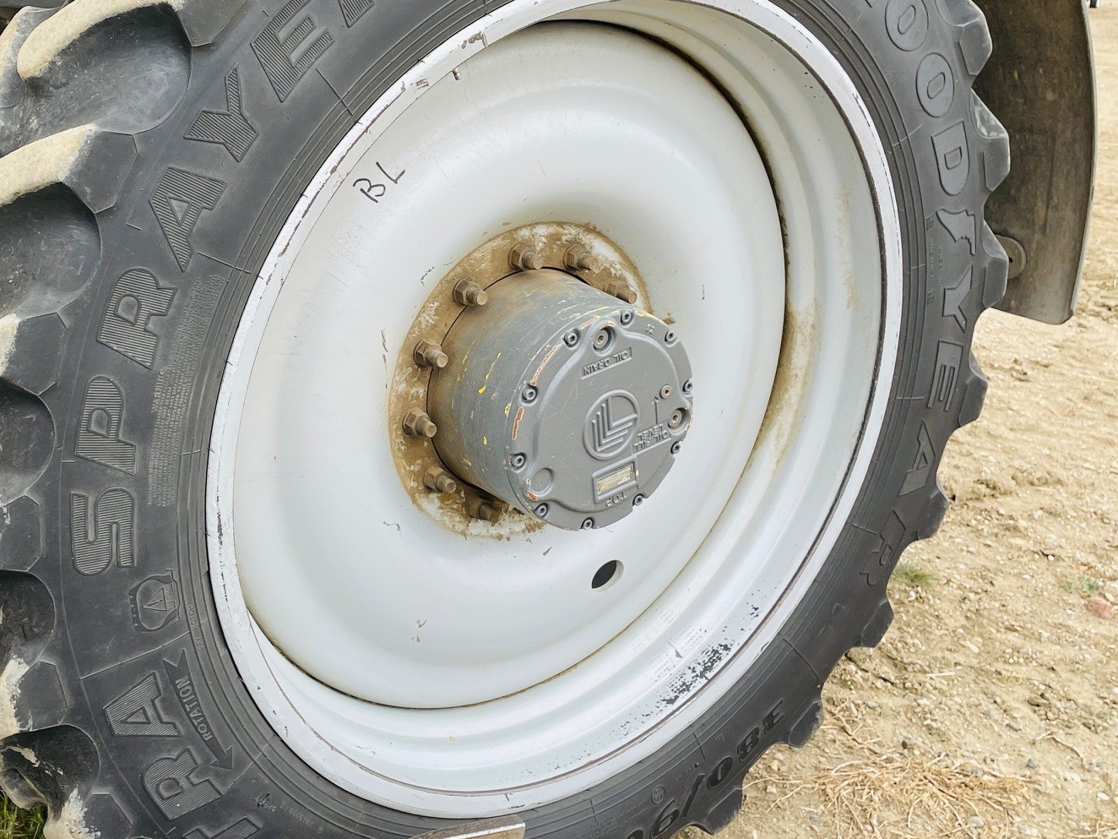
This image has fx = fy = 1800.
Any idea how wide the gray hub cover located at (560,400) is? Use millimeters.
354
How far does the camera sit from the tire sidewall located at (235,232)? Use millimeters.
2152
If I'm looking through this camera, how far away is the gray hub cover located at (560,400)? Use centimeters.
243.4
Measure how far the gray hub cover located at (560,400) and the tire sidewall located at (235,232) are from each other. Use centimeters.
55.4
